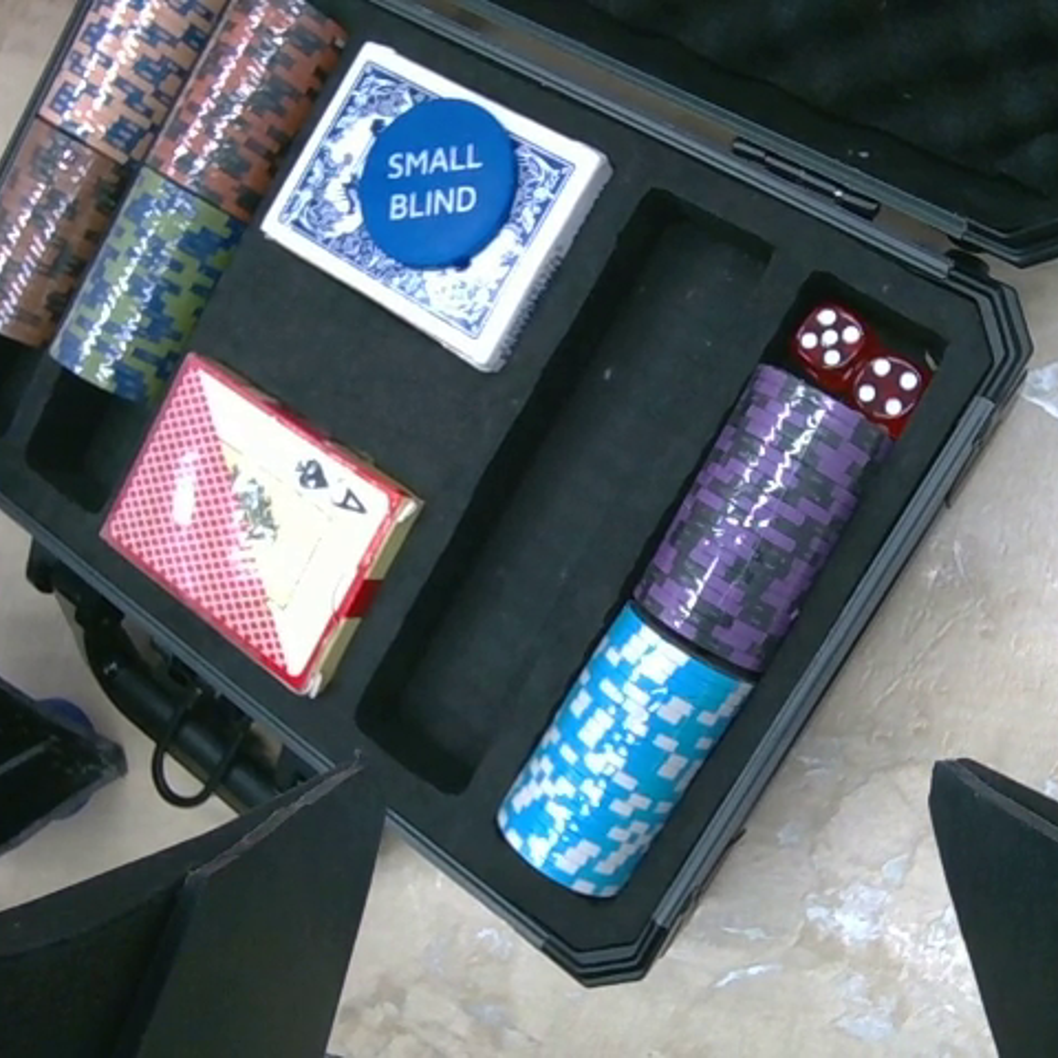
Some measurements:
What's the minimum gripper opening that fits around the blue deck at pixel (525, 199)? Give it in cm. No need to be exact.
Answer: 6 centimetres.
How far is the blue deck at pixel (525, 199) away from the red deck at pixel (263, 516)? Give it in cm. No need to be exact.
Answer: 12 centimetres.
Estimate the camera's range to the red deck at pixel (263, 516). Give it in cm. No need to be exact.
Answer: 28 centimetres.
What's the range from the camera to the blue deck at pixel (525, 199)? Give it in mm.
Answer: 261 millimetres.
